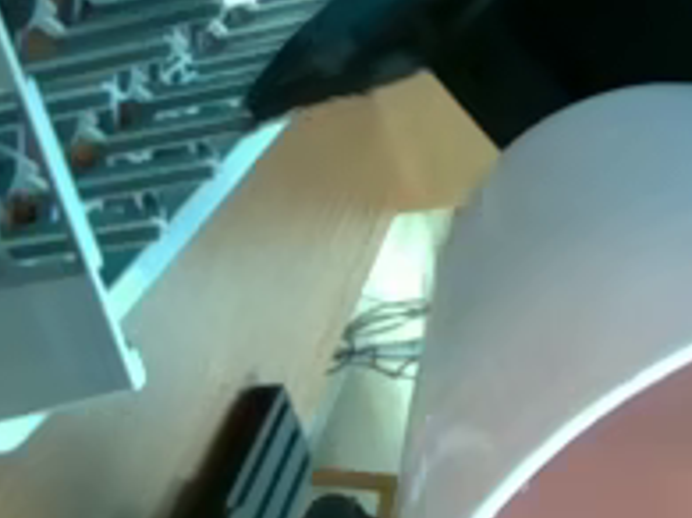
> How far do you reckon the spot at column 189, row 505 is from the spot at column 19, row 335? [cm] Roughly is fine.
25 cm
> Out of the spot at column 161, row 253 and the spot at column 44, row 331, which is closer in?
the spot at column 44, row 331
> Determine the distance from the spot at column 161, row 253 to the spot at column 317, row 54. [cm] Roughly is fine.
41 cm
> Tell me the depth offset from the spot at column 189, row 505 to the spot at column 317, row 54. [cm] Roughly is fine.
-47 cm
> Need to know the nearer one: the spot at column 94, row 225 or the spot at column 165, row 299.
the spot at column 94, row 225
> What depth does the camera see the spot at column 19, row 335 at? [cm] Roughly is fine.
39 cm
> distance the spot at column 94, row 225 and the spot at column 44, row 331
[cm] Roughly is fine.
13 cm
